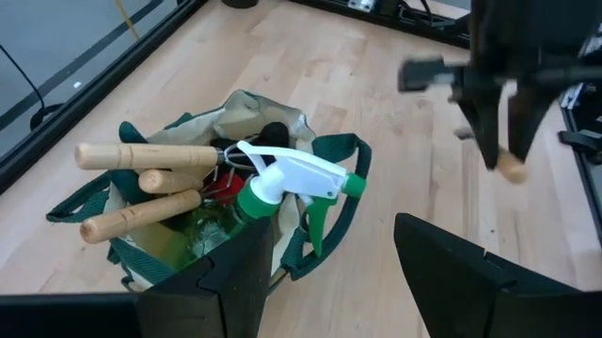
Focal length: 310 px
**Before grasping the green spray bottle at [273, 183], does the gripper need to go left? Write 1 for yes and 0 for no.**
1

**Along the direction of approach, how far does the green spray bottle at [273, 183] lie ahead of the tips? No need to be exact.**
about 10 cm

